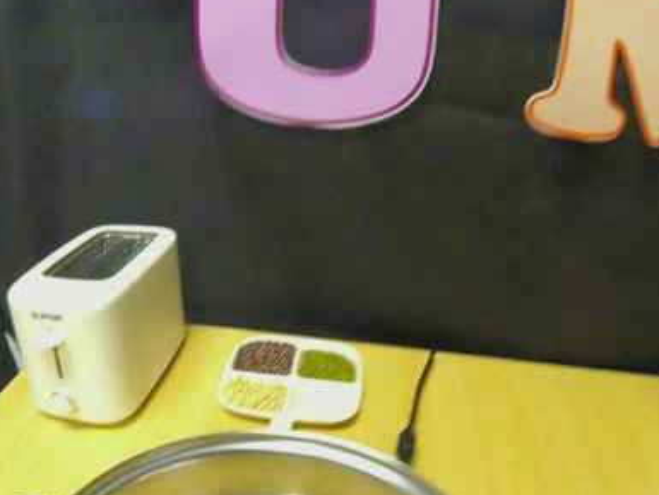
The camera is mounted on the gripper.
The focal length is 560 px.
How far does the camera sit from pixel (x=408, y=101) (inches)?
21.7 inches
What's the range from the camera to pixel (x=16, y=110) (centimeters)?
60.8 centimeters
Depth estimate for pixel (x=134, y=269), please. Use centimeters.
52.3 centimeters
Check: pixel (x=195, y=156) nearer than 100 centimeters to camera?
yes
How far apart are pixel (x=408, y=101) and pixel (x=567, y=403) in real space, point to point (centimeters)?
42.3 centimeters
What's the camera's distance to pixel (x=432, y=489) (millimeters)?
311 millimeters
